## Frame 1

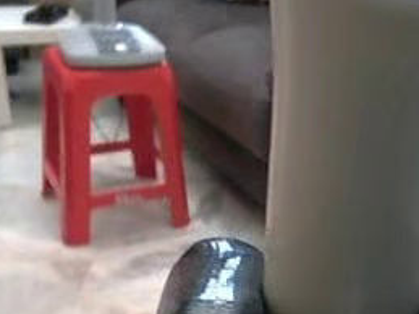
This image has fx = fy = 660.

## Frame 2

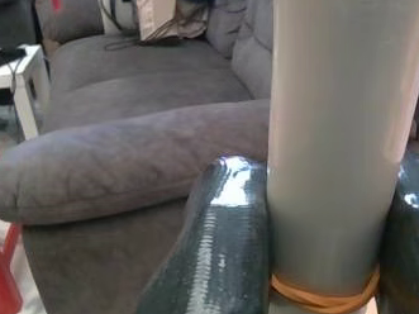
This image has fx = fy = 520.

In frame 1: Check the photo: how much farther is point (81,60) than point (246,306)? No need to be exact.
1412 mm
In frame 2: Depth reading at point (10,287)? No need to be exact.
1239 mm
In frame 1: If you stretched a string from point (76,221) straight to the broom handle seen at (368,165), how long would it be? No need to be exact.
1568 mm
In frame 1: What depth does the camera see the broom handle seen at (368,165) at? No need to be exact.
66 mm
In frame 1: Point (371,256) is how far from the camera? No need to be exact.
71 mm
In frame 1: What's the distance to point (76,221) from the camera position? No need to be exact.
1592 mm
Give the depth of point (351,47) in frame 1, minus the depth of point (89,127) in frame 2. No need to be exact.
-799 mm
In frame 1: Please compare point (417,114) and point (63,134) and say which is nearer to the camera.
point (417,114)
